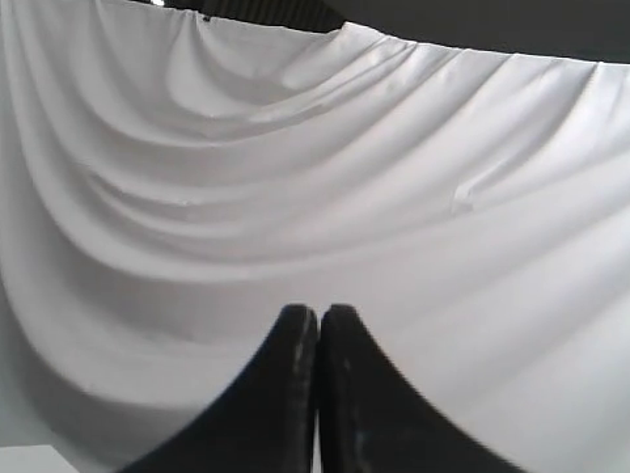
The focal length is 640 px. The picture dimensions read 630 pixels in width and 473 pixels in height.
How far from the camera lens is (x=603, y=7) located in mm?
2651

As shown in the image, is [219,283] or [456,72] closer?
[456,72]

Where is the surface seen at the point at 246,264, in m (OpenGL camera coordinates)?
(-0.122, -0.049, -1.159)

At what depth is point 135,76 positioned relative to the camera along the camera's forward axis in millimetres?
1269

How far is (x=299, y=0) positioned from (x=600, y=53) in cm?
155.4

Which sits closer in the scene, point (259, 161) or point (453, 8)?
point (259, 161)

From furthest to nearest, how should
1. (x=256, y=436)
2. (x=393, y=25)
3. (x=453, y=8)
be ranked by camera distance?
1. (x=393, y=25)
2. (x=453, y=8)
3. (x=256, y=436)

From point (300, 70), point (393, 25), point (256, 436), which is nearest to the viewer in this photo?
point (256, 436)

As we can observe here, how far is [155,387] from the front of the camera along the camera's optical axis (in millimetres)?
1172

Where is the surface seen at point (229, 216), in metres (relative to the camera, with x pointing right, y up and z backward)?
(-0.156, 0.036, -1.179)

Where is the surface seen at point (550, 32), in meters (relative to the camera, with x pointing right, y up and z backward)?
(1.075, 0.933, -2.934)

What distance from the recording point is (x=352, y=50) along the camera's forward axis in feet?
3.738

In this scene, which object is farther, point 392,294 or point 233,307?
point 233,307

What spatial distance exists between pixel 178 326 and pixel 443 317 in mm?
486

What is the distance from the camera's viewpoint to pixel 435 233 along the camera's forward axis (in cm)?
104.4

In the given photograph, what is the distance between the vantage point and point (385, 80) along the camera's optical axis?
111.3cm

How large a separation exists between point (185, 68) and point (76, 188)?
1.050 feet

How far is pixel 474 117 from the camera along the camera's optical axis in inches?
40.91

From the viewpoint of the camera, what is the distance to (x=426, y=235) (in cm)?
105.0

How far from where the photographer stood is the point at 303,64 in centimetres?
116.0

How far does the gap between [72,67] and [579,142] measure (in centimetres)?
97.5

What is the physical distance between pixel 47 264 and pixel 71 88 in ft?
1.172

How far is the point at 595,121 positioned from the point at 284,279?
1.833 feet
